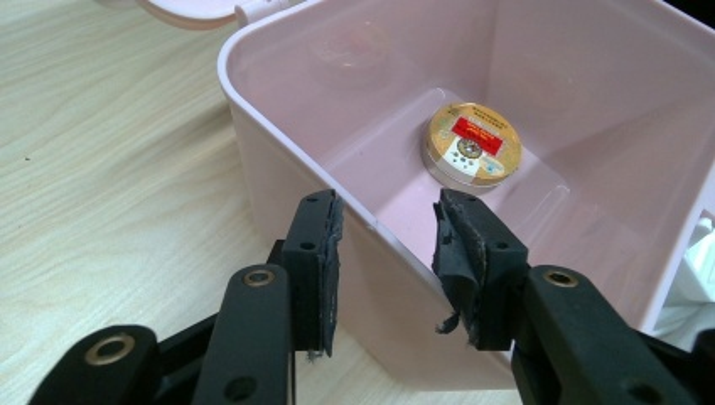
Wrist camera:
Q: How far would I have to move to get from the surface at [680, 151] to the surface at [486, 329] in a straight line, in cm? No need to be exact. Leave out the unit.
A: 21
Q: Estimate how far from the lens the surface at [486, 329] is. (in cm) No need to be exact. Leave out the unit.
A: 8
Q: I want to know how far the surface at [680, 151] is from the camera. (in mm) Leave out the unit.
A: 210
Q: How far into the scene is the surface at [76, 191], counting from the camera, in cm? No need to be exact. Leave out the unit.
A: 22
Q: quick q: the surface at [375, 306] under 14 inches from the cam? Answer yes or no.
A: yes
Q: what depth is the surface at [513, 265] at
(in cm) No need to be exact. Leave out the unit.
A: 7
